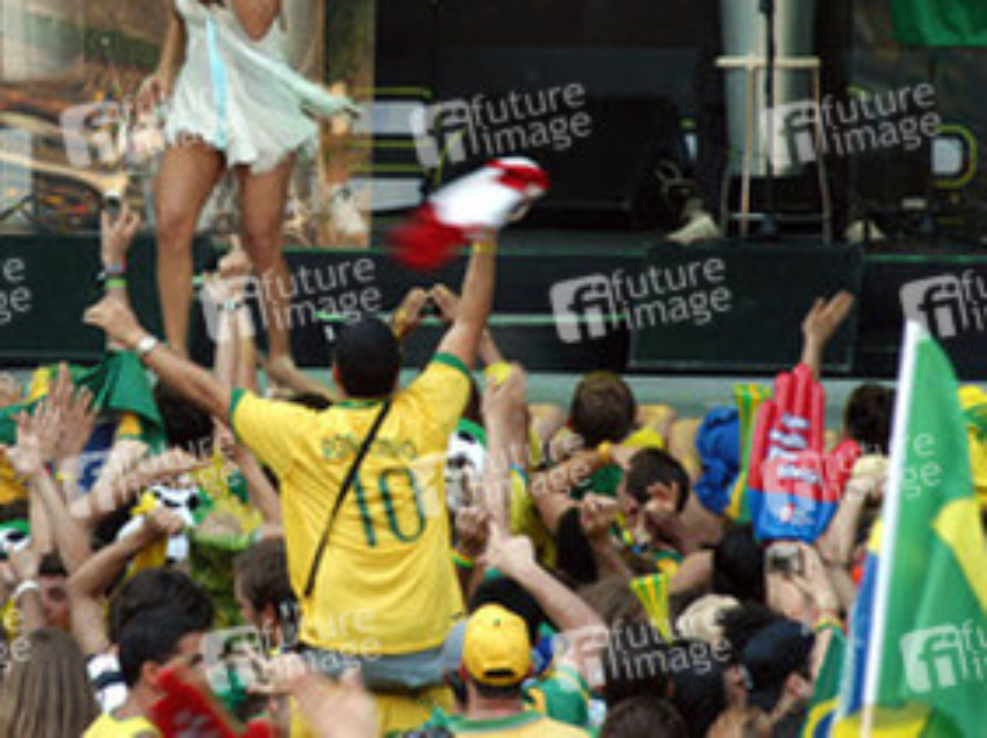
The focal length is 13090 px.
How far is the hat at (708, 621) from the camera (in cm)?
3530.0
